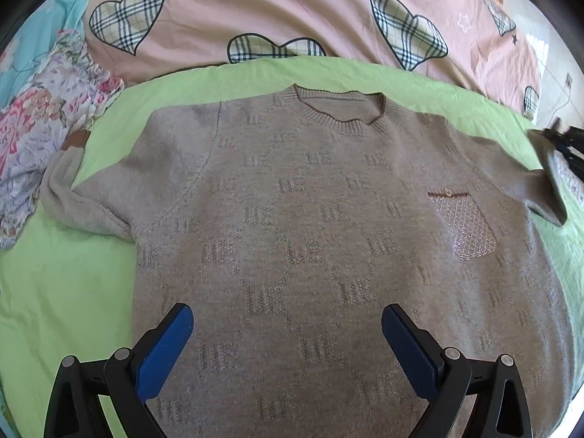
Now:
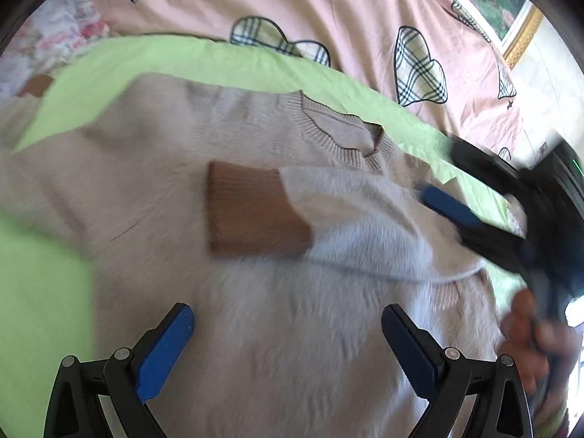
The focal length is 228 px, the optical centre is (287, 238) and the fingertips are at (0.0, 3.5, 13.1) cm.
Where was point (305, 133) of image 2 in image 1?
[304, 118]
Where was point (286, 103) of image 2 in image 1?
[283, 98]
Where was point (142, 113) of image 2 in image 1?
[162, 138]
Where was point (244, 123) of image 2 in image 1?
[248, 124]
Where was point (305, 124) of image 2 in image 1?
[303, 111]
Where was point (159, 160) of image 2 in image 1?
[181, 167]
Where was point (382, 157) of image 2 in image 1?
[389, 121]
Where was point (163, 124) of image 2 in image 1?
[180, 142]
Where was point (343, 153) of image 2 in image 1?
[344, 126]
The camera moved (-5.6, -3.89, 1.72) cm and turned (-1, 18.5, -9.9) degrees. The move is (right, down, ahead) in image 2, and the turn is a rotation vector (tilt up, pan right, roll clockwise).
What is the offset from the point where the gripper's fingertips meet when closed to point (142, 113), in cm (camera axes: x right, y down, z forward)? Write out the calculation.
Match in image 1: (162, 138)
Lens distortion: too large to triangulate
Depth by eye ≈ 13.2 cm
Right of the camera ≈ -11.4 cm
Down from the camera ≈ -9.8 cm
Offset = (right, down, depth) − fingertips = (-11.4, -9.8, 13.2) − (0.0, 3.5, 13.1) = (-11.4, -13.3, 0.1) cm
Between the fingers? no
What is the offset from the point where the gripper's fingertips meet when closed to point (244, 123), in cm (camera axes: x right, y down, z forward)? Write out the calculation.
Match in image 1: (248, 124)
Lens distortion: significant, but it mostly cancels in the depth
Without the rotation = (248, 124) rotated by (1, -18.5, 9.9) degrees = (189, 95)
Parallax in x = 189 − 244 = -55 px
Pixels from centre = 189 − 287 = -98 px
Depth = (focal length × move right − pixels from centre × move ahead) ÷ parallax = (228 × (-5.6) − (-98) × 1.72) ÷ (-55) = (-1276.8 − (-168.56)) ÷ (-55) = -1108.24 ÷ (-55) = 20.1 cm
Right of the camera ≈ -4.2 cm
Down from the camera ≈ -11.3 cm
Offset = (right, down, depth) − fingertips = (-4.2, -11.3, 20.1) − (0.0, 3.5, 13.1) = (-4.2, -14.8, 7.0) cm
Between the fingers? no
